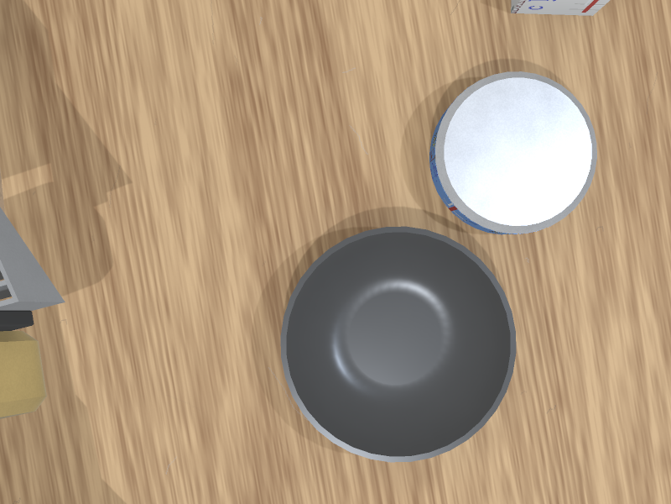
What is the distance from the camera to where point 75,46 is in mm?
459

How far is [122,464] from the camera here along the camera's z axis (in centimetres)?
46.1

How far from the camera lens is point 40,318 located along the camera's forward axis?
460 millimetres

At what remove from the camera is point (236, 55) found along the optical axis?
1.506 feet

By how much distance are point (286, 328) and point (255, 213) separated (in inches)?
2.79

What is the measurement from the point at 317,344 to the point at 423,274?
0.230ft

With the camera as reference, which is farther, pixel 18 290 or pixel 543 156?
pixel 543 156

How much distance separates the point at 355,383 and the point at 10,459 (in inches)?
7.84

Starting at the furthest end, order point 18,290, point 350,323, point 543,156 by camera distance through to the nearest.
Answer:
point 350,323 > point 543,156 > point 18,290

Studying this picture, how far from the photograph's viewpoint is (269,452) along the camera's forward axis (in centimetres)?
46.1

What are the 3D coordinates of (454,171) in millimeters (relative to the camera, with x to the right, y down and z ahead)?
(62, -42, 425)

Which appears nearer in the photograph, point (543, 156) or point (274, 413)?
point (543, 156)

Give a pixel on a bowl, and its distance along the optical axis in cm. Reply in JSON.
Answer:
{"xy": [398, 343], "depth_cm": 45.6}

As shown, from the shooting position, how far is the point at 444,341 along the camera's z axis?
456mm

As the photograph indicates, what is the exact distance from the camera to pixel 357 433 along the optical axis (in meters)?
0.440

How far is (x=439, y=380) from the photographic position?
45.6cm

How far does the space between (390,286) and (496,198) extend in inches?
3.04

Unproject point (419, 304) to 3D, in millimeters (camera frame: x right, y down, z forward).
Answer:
(47, 29, 456)
